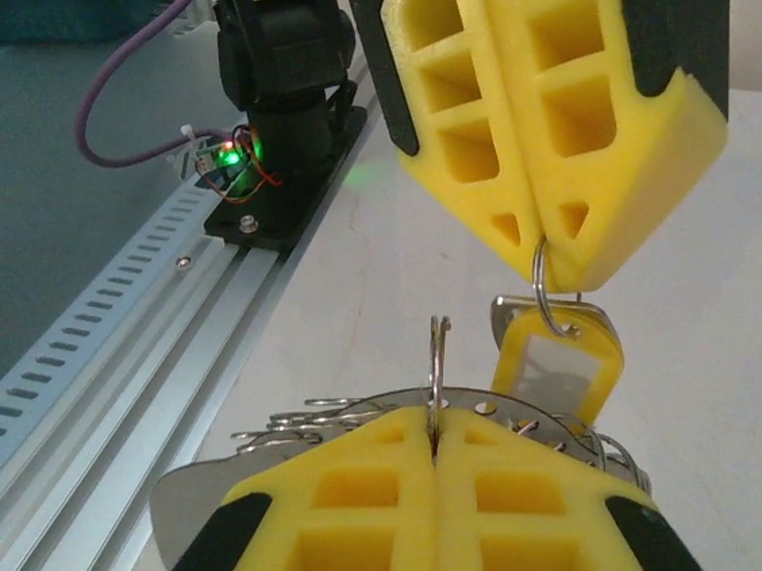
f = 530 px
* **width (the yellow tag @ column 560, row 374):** 2.2 centimetres
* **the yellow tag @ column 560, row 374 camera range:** 10.1 centimetres
